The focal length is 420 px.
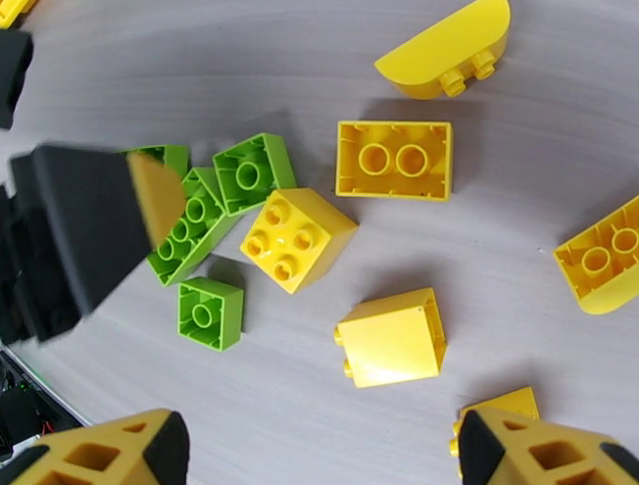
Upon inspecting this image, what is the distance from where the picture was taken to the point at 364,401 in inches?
8.25

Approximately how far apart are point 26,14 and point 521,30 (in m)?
0.473

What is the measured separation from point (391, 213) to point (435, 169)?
0.035m

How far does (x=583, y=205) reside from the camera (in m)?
0.156

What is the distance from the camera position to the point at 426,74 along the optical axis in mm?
146

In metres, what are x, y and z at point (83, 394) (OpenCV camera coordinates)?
(-0.222, 0.143, 0.319)

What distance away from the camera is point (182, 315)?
21.9 cm

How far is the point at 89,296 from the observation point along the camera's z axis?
4.60 inches

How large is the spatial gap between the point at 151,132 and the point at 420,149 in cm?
17.2

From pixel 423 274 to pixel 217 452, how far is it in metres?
0.193

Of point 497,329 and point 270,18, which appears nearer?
point 497,329

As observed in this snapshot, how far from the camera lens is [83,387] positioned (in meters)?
0.316

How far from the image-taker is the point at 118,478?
5.9 cm

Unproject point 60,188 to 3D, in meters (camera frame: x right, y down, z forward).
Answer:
(-0.083, -0.016, 0.111)

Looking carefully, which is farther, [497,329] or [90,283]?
[497,329]

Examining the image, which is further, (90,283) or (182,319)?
(182,319)

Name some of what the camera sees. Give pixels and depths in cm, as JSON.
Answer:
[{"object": "yellow square brick", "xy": [295, 237], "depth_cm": 16.6}, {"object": "yellow block", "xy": [393, 337], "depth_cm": 16.6}]

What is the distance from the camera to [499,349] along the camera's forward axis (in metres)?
0.179
